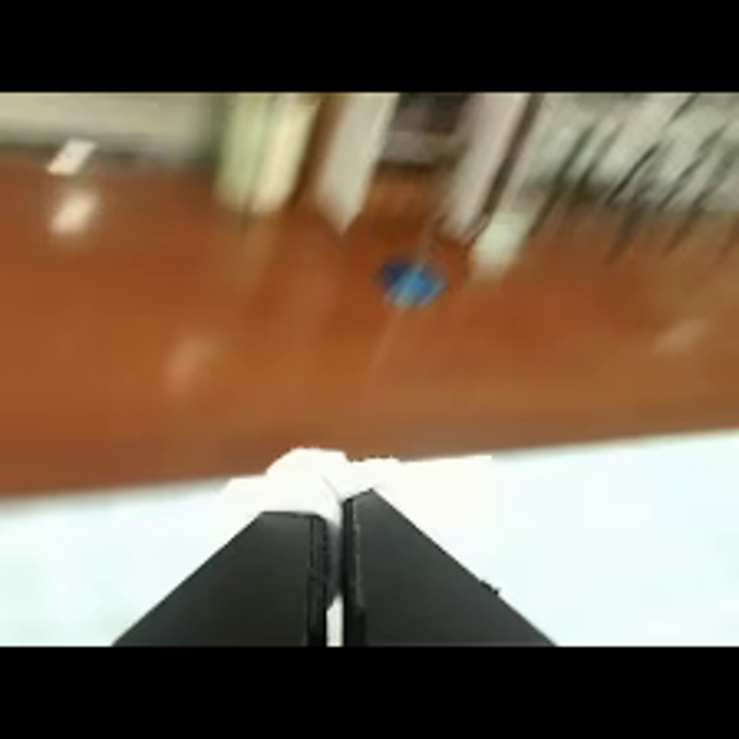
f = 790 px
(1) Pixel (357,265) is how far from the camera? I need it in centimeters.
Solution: roughly 309.0 cm
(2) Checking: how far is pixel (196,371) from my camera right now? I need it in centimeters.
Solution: roughly 237.8 cm
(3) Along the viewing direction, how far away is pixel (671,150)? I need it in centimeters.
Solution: roughly 382.0 cm
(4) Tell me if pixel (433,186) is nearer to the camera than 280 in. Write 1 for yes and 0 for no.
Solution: 1
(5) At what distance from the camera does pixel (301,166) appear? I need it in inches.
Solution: roughly 125.3 in
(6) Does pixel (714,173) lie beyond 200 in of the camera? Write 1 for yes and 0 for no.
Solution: 0
